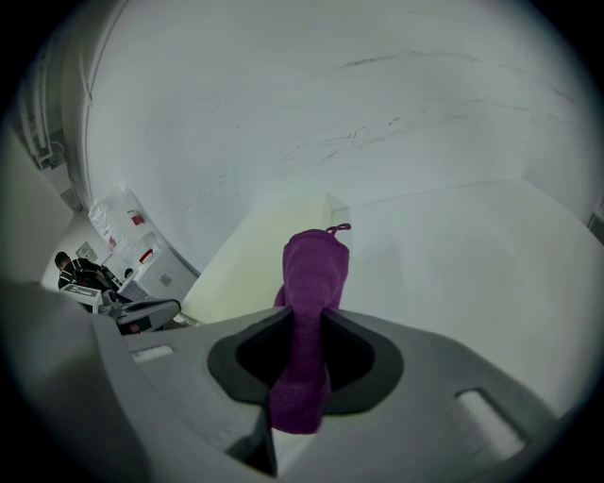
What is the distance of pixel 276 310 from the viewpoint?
0.318ft

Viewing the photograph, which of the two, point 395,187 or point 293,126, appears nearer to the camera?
point 293,126

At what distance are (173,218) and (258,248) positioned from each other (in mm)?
635

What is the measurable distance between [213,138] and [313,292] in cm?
45.1

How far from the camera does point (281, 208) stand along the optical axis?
36.1 cm

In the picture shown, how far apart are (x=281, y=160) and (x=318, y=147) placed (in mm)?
94

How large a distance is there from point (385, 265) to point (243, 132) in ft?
1.374

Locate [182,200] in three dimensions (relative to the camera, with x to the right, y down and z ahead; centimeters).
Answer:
(-48.6, -15.4, 47.1)

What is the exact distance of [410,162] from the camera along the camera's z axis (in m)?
0.256

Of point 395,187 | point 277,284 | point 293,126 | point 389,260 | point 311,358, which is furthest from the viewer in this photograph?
point 395,187

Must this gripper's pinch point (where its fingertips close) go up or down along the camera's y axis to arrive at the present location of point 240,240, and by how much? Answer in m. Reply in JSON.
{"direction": "up", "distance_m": 0.049}

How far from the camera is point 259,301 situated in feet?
0.541

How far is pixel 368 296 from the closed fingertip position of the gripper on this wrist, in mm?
121

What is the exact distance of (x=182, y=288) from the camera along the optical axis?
29.87 inches

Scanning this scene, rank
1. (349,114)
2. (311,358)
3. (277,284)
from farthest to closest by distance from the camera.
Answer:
(349,114)
(277,284)
(311,358)

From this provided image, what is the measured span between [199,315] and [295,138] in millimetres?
386

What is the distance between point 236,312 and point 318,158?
33.6cm

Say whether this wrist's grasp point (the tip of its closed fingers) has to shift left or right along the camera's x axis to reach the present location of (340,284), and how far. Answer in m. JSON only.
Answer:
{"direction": "right", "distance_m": 0.040}

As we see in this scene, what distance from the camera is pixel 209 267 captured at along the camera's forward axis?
265 millimetres

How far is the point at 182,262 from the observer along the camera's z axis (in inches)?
31.27

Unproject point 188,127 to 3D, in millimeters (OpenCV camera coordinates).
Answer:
(-337, -328, 290)

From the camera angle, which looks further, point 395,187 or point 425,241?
point 395,187

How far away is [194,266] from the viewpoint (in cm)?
80.2

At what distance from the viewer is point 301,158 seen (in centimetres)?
31.0

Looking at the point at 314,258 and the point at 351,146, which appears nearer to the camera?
the point at 314,258

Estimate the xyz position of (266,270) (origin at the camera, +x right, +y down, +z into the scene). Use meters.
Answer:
(-0.053, 0.048, 0.206)

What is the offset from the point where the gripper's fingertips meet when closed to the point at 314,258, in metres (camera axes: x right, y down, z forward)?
(0.017, -0.036, 0.006)
